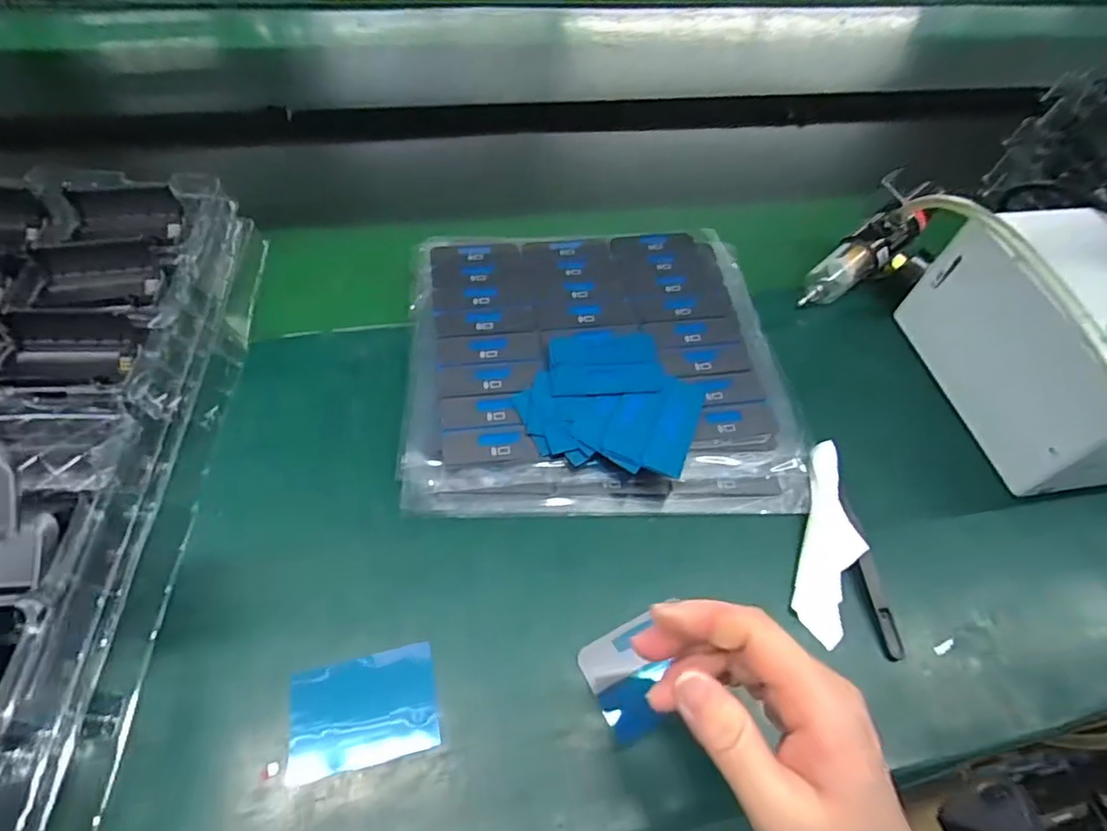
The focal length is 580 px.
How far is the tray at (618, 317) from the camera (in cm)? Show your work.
Opposite edges: (401, 434), (804, 434)
True size ≈ 29.7 cm
Apparent size = 804 − 401 = 403 px
Depth = focal length × true size / apparent size = 580 × 29.7 / 403 = 42.7 cm
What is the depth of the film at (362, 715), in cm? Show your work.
Opposite edges: (288, 732), (436, 694)
True size ≈ 7.8 cm
Apparent size = √((436 − 288)² + (732 − 694)²) = 153 px
Depth = focal length × true size / apparent size = 580 × 7.8 / 153 = 29.6 cm
